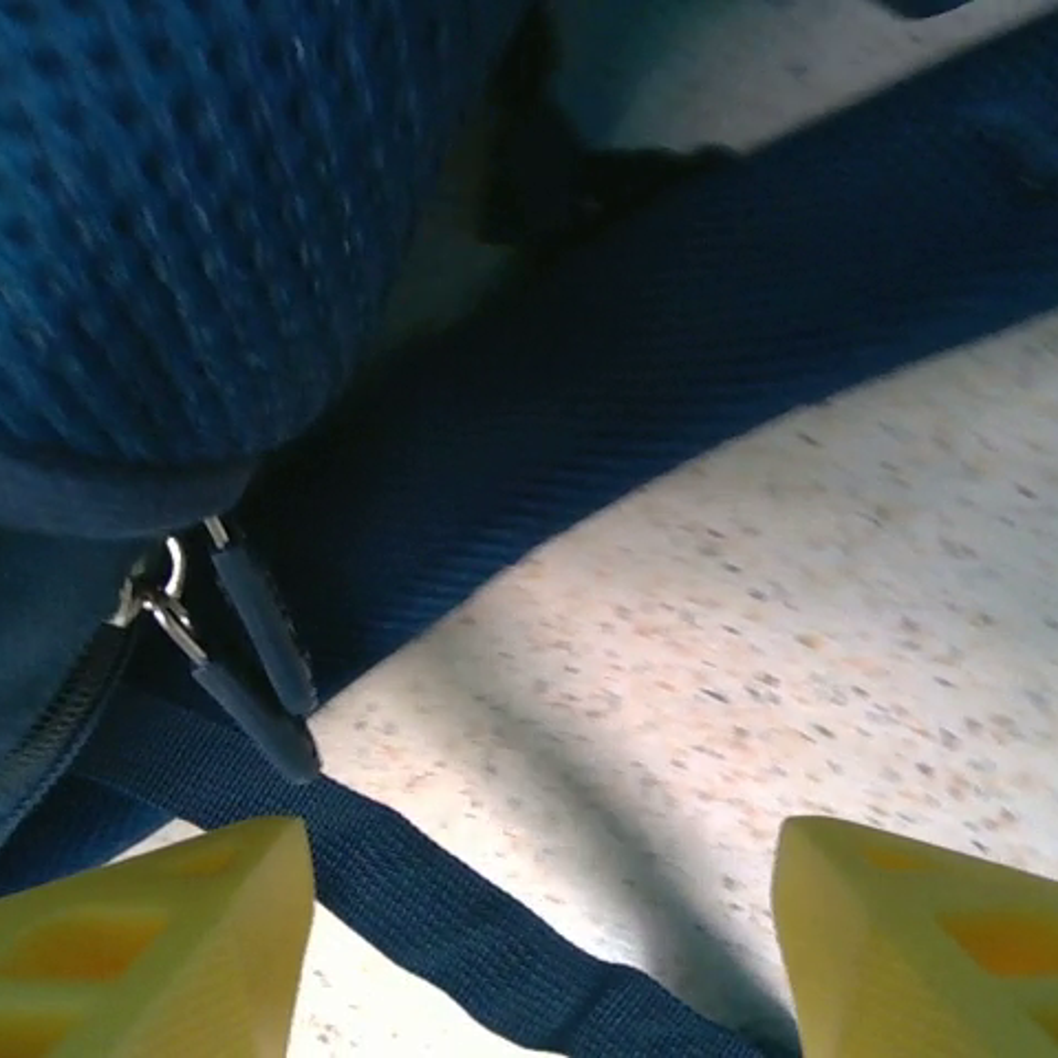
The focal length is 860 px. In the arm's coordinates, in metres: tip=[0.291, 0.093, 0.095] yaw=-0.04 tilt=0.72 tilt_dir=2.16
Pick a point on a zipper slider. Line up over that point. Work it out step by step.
Zipper slider: at (272, 710)
Going straight down, the gripper lands at: (748, 743)
Gap right in the picture ≈ -0.081 m
Gap up in the picture ≈ 0.008 m
Picture right, in the arm's axes = (cos(yaw), sin(yaw)) = (cos(-0.04), sin(-0.04)) = (0.999, -0.040)
Picture up, in the arm's axes = (-sin(yaw), cos(yaw)) = (0.040, 0.999)
Move = gap right × picture right + gap up × picture up = -0.081 × (0.999, -0.040) + 0.008 × (0.040, 0.999) = (-0.081, 0.011) m
New position = tip + move = (0.291, 0.093) + (-0.081, 0.011) = (0.210, 0.104) m
Distance to move = √((-0.081)² + 0.011²) = 0.082 m
Lined up before moving (within 0.02 m)? 0.082 ≥ 0.02, so no
